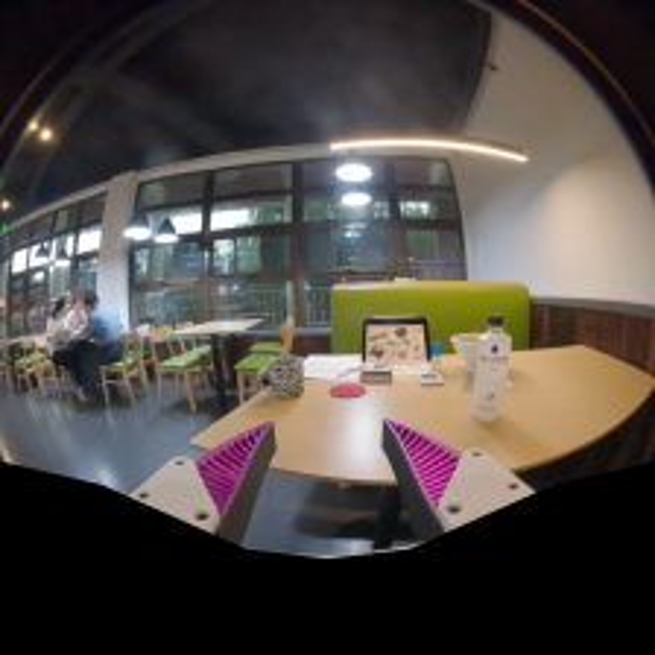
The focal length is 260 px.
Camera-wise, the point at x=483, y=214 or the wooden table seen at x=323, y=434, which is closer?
The wooden table seen at x=323, y=434.
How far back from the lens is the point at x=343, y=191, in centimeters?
Around 315.3 centimeters.
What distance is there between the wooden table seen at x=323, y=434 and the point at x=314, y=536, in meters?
Around 0.775 meters.
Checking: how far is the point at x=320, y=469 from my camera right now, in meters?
Around 0.306 meters.
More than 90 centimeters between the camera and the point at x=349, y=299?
Yes.
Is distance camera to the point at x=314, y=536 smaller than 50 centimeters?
No.
